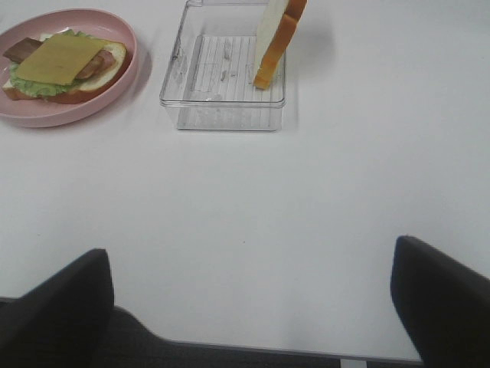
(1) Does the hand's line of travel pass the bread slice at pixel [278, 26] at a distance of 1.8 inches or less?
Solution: No.
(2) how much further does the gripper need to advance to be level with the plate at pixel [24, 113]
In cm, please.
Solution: 34.9 centimeters.
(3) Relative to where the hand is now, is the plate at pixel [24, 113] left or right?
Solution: Left, I think.
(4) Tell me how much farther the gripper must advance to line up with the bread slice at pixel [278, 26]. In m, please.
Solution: 0.311 meters along the approach axis.
